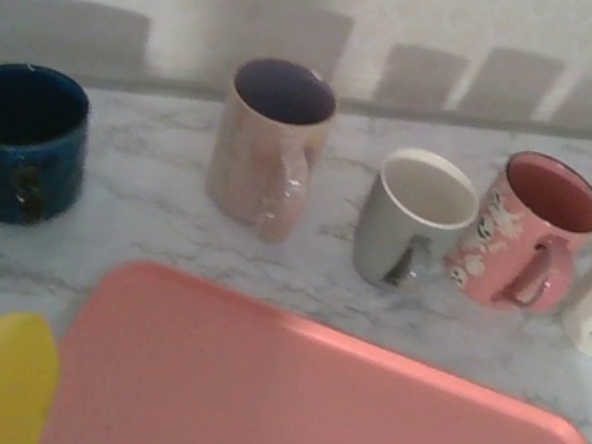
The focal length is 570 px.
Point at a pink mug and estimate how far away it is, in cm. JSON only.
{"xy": [504, 238], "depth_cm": 44.8}
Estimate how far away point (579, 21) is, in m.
0.663
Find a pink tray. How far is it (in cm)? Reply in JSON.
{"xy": [208, 405], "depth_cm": 36.4}
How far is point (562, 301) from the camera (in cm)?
53.6
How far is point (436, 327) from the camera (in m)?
0.469
